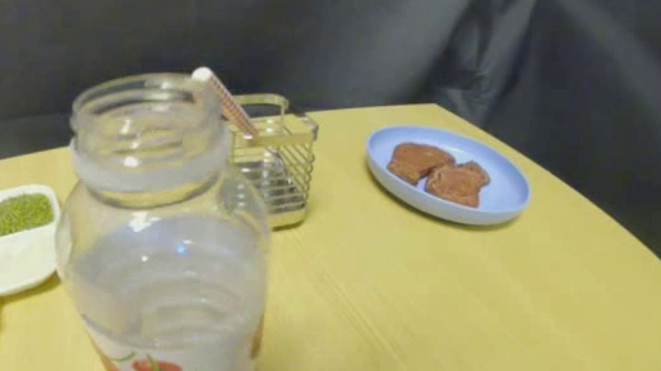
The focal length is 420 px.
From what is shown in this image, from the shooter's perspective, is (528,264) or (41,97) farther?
(41,97)

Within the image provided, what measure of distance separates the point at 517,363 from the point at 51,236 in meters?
0.367

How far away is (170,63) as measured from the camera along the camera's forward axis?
0.563 m

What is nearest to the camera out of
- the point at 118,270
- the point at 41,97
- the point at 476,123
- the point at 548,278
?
the point at 118,270

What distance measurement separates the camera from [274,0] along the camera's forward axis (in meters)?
0.596

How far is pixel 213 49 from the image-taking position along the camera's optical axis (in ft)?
1.930

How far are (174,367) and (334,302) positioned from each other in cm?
19.4

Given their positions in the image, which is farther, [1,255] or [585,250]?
[585,250]

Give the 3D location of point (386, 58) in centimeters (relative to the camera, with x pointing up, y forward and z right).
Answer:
(27.5, 75.5, 11.4)

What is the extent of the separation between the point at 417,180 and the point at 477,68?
0.583m

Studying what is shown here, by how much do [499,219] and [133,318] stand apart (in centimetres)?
38.7

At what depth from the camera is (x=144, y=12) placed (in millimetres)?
503

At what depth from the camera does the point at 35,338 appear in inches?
7.45

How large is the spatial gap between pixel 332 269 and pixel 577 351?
0.222 metres

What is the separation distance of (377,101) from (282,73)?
0.694 ft

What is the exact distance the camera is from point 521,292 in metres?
0.330

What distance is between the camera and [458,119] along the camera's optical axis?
0.748 metres

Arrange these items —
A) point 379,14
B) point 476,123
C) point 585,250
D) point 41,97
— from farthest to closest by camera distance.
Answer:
point 476,123, point 379,14, point 41,97, point 585,250

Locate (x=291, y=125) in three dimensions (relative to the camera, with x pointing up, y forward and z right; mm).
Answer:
(55, 332, -30)

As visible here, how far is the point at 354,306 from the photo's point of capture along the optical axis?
0.928ft

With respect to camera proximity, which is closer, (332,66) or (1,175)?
(1,175)

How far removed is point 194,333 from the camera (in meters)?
0.095

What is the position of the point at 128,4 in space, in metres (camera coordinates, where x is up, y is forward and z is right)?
(0.303, 0.485, -0.258)
